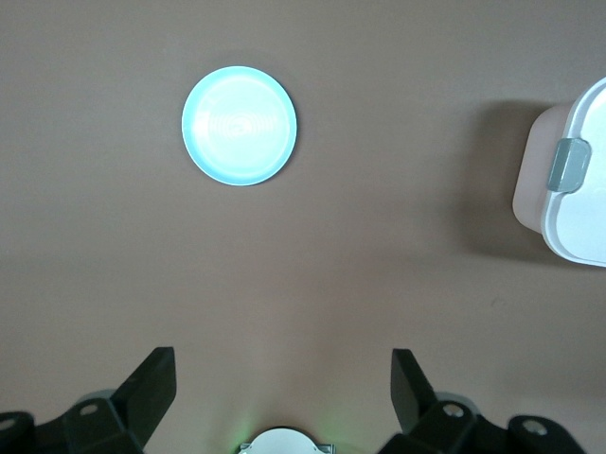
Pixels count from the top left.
Could you tell me whether the light blue plate would fit into a gap 4.4 inches wide? Answer yes or no. Answer: No.
Please tell me the depth of the light blue plate as seen from the camera. Give it in inches. Tell me briefly. Answer: Roughly 23.3 inches from the viewpoint.
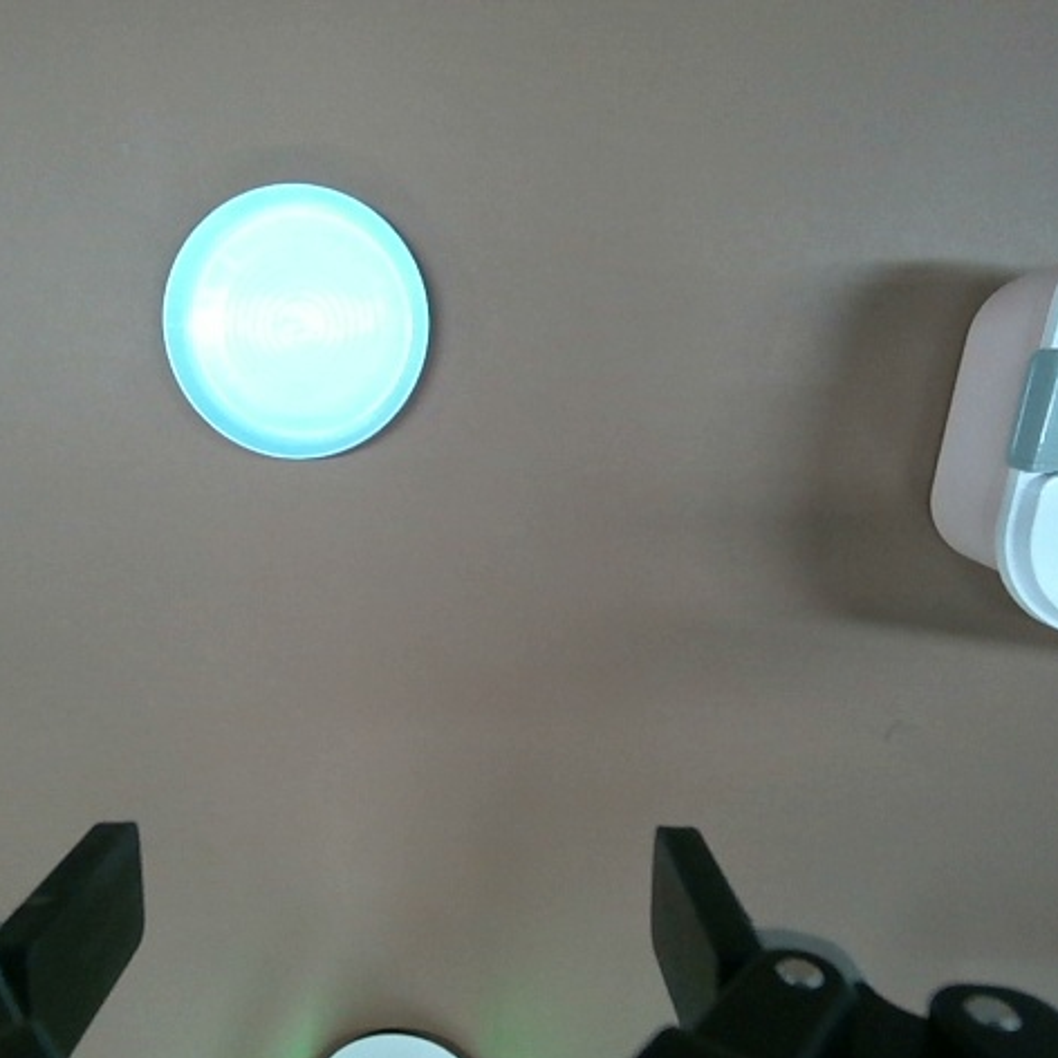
Please tell me the depth of the light blue plate as seen from the camera. Give it in inches. Tell me briefly. Answer: Roughly 23.8 inches from the viewpoint.
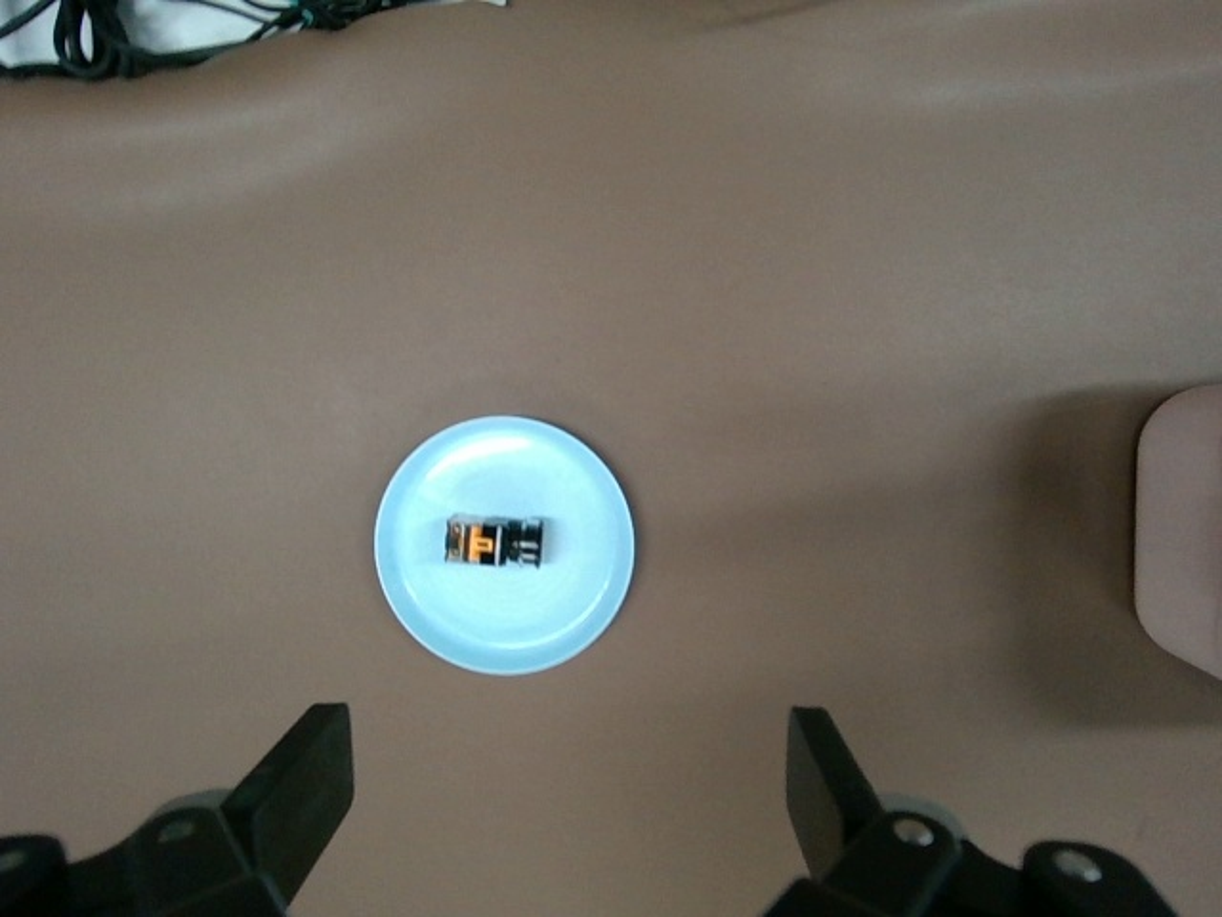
Please tell me the depth of the light blue plate as seen from the camera. Give it in inches. Tell me briefly. Answer: Roughly 21.4 inches from the viewpoint.
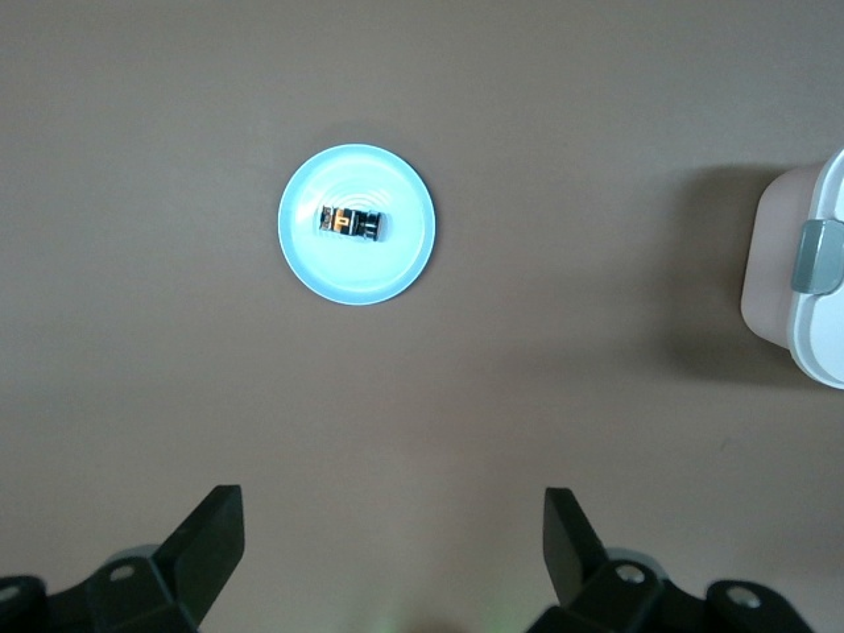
Please tell me the depth of the light blue plate as seen from the camera. Give it in inches. Tell me briefly. Answer: Roughly 24.3 inches from the viewpoint.
